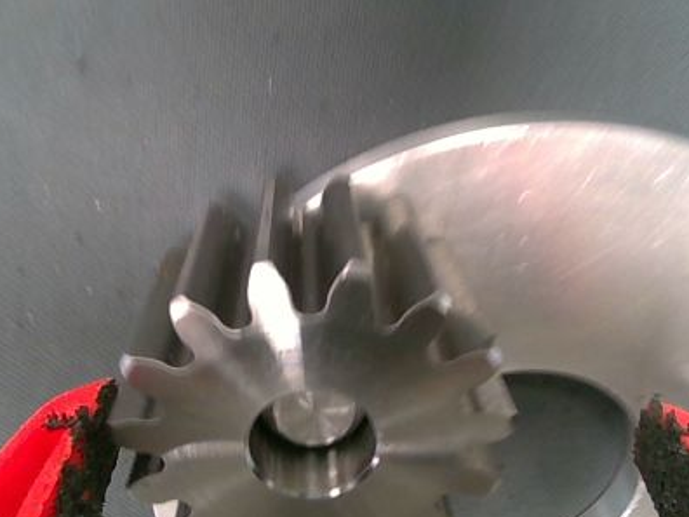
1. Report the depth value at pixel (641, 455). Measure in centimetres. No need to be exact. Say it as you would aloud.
Ten centimetres.
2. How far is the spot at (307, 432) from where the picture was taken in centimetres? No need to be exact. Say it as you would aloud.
Nine centimetres.
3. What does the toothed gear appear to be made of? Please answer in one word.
Metal
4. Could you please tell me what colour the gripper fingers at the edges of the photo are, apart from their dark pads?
The gripper fingers are red.
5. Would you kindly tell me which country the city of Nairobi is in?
Kenya
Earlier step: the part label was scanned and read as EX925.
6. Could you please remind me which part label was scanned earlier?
EX925
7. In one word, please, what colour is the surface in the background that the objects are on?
Grey
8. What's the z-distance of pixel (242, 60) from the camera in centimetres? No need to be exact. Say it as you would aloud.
Ten centimetres.
